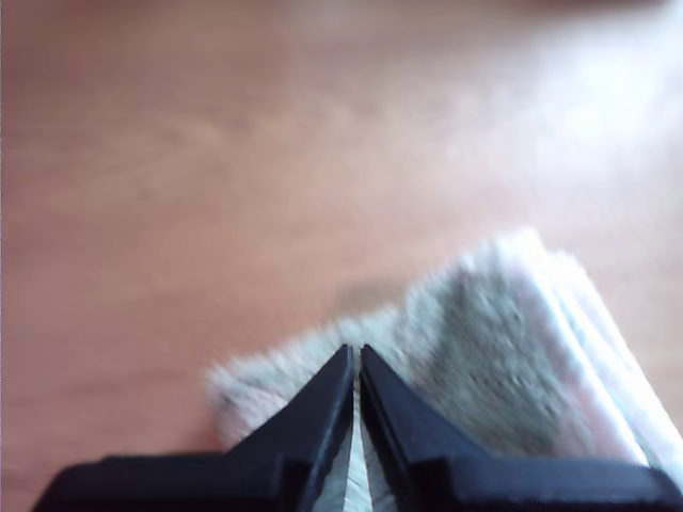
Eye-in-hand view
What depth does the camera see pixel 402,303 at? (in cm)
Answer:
roughly 21.0 centimeters
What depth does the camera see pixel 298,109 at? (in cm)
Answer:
roughly 25.5 centimeters
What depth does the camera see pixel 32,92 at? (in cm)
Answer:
roughly 25.0 centimeters
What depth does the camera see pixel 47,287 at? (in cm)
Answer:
roughly 20.5 centimeters
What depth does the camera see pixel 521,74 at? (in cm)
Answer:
roughly 27.6 centimeters
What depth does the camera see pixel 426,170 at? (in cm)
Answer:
roughly 24.2 centimeters
